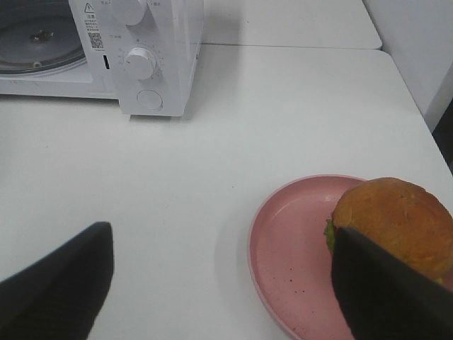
which way to nudge the arm for the pink plate at (290,248), left or right
[1] left
[2] right
Answer:
[2]
Lateral offset direction of the burger at (396,223) relative to the TCP: left or right?
[1] left
[2] right
Answer:
[2]
if the hand moves 22 centimeters straight ahead, does it still fall short of the burger at (396,223)
[1] No
[2] Yes
Answer:
[1]
how far forward must the claw go to be level with the pink plate at (290,248)
[1] 34.3 centimeters
[2] 13.9 centimeters
[3] 21.8 centimeters
Answer:
[3]
